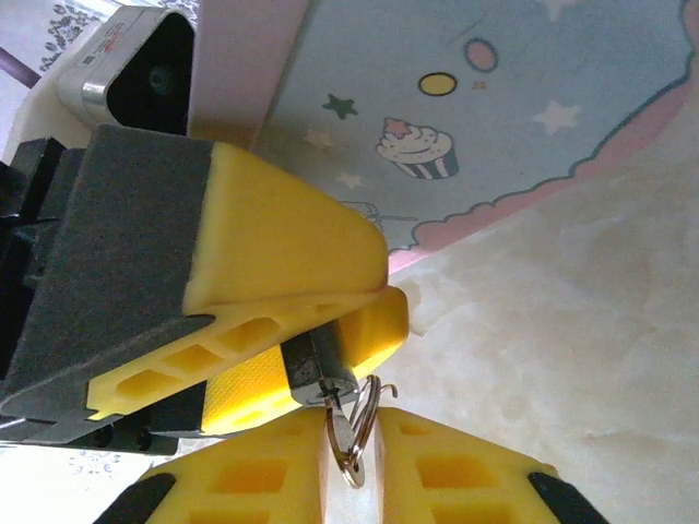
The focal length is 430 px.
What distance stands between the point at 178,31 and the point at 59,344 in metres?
0.110

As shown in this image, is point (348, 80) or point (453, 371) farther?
point (453, 371)

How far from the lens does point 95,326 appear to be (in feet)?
0.222

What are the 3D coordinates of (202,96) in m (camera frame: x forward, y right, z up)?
(0.084, -0.029, 0.033)

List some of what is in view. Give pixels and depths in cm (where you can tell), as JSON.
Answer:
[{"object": "key", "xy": [340, 418]}, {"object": "padlock", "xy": [317, 373], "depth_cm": 9.1}, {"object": "pastel tin", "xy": [492, 98], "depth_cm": 7.4}]

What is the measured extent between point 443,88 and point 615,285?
0.094 m

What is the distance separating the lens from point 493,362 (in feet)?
0.534

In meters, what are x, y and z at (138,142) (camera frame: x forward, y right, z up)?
(0.082, -0.040, 0.024)

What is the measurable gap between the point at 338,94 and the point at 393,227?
0.150 feet

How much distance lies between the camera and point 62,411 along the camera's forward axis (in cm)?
7.7

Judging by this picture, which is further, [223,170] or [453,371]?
[453,371]

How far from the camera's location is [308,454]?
70 mm

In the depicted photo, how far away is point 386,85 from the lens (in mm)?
75

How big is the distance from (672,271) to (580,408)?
49 millimetres

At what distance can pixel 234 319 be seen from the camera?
0.238ft

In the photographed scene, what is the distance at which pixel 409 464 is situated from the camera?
0.067 metres

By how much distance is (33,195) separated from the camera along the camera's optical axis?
9.3 cm

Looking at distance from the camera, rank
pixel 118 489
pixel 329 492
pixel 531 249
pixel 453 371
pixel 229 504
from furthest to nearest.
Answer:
1. pixel 118 489
2. pixel 329 492
3. pixel 453 371
4. pixel 531 249
5. pixel 229 504
